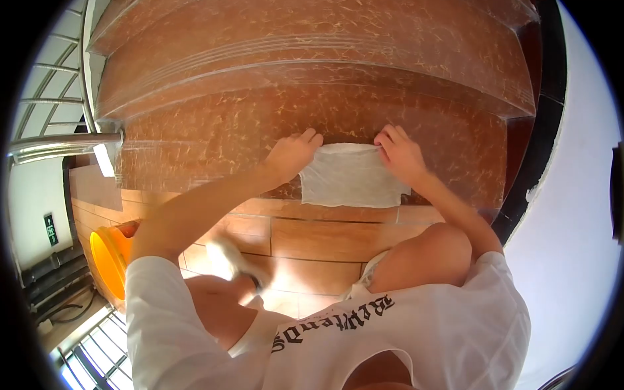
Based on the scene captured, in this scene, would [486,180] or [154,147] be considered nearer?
[486,180]

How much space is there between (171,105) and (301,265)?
76.6 cm

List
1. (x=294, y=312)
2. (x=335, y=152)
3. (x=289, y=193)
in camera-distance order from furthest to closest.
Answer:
(x=294, y=312)
(x=289, y=193)
(x=335, y=152)

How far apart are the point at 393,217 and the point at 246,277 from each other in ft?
1.82

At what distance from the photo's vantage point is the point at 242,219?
2.420 feet

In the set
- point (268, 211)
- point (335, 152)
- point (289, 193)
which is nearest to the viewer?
point (335, 152)

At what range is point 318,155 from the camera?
1.639 ft

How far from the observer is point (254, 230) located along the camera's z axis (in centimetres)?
74.1

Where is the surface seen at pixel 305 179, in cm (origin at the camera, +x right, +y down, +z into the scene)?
(-1.7, -3.9, 52.4)

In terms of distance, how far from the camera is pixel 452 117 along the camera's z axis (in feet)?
1.50

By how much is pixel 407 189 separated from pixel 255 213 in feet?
1.71

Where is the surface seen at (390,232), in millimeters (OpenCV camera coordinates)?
(284, 136, 692)

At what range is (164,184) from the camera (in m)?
0.59

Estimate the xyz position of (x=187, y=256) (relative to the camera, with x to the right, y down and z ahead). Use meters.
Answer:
(-0.617, 0.305, 0.838)

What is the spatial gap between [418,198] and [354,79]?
356 millimetres

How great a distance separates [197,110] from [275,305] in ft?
2.77

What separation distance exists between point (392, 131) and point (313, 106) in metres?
0.21

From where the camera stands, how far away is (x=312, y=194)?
0.53m

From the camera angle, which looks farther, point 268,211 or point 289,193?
point 268,211

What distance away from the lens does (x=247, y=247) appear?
745 mm

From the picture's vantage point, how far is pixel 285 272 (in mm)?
779

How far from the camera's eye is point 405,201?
1.685 ft
